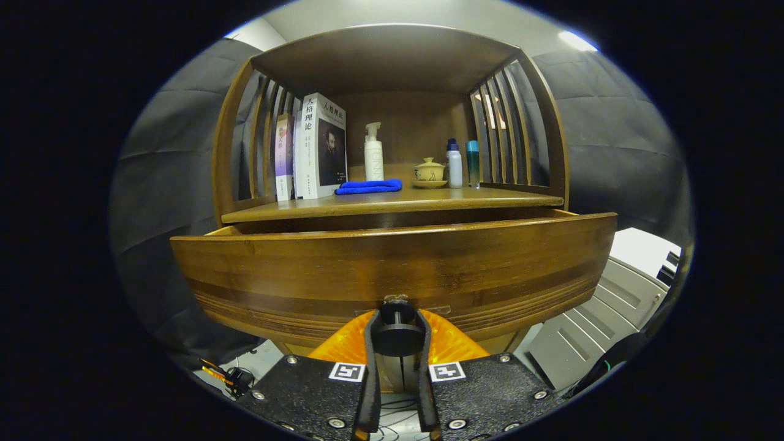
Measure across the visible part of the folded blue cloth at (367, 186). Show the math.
Physical size ~ 14.0 cm
Endpoints: (338, 189), (402, 184)
Size in pixels = sqrt((402 - 338)**2 + (189 - 184)**2) = 64 px
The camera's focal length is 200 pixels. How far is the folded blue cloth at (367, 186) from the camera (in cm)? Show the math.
Distance from the camera = focal length * physical size / size in pixels = 200 * 14.0 / 64 = 43.8 cm
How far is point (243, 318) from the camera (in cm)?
15.3
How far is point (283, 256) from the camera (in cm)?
13.4
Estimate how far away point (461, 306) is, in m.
0.151
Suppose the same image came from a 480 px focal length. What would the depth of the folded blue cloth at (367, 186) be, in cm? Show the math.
Distance from the camera = focal length * physical size / size in pixels = 480 * 14.0 / 64 = 105.0 cm
